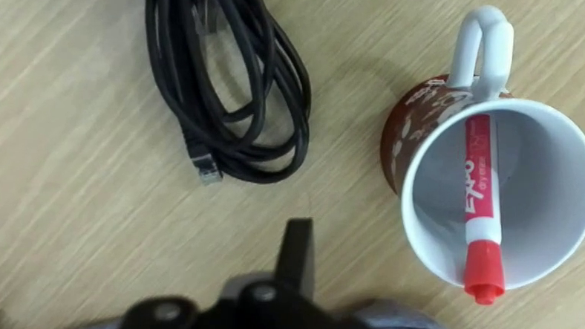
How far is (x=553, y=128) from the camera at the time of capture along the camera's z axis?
0.800 feet

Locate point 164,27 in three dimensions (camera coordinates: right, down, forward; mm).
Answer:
(-60, -64, 268)

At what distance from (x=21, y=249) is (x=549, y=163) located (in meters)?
0.311

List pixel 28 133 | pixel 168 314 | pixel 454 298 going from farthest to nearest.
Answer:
pixel 454 298 → pixel 28 133 → pixel 168 314

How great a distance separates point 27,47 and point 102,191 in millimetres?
88

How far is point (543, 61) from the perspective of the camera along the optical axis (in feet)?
0.999

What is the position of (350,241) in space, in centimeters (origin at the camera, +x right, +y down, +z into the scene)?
(3.7, 4.9, 34.2)

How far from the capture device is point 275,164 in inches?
12.83

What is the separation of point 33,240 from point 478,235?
26.3 centimetres

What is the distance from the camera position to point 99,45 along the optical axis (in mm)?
312

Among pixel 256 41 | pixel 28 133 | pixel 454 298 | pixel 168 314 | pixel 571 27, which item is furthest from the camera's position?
pixel 454 298

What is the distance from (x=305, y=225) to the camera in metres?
0.148

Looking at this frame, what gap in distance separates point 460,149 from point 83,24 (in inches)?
8.74

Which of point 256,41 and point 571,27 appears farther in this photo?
point 571,27

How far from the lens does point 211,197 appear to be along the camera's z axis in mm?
335

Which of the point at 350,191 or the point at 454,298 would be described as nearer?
the point at 350,191

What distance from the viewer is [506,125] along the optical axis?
1.010 feet

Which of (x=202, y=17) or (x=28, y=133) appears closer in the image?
(x=202, y=17)

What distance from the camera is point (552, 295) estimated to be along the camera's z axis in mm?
352

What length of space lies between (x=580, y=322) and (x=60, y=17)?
1.236ft

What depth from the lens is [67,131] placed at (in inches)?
12.87

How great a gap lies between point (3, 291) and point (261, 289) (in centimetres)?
30.0

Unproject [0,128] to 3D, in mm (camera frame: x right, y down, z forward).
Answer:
(-162, -20, 328)
